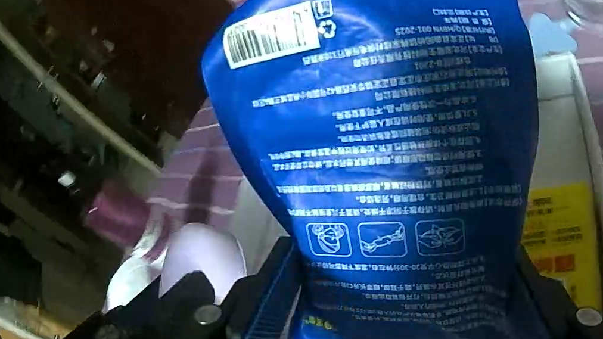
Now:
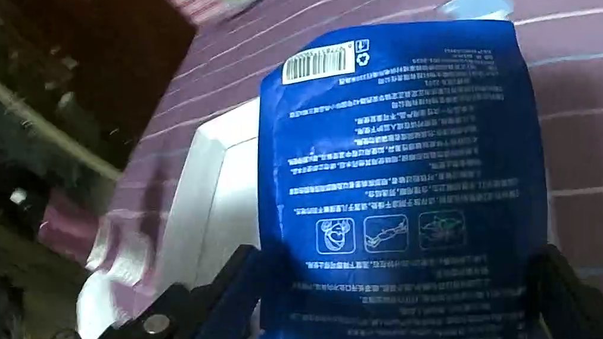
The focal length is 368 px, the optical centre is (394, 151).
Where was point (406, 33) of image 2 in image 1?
moved
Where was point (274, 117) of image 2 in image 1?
moved
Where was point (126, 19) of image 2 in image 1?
[175, 9]
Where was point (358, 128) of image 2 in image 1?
moved
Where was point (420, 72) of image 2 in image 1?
moved
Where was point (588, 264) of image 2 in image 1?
out of view
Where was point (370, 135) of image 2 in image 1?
moved
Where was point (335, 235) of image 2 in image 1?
moved
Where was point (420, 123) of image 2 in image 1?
moved
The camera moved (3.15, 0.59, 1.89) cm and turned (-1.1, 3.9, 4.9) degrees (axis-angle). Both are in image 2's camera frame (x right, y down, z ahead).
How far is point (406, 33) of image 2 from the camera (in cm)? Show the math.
In image 1: it moved, so can't triangulate
Depth ~ 12.6 cm
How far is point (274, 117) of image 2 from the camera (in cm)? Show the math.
In image 1: it moved, so can't triangulate
Depth ~ 12.8 cm
